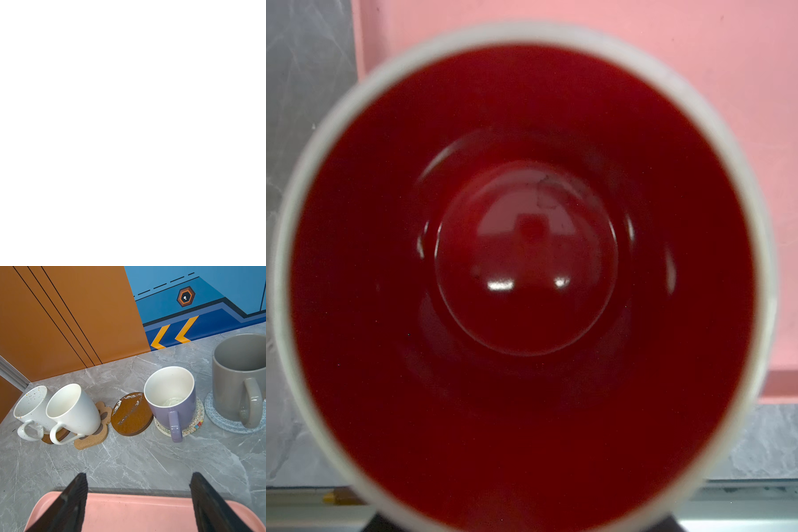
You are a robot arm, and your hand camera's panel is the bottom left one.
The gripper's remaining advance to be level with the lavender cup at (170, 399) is 0.23 metres.
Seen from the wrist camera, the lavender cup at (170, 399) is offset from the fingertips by 0.07 metres right.
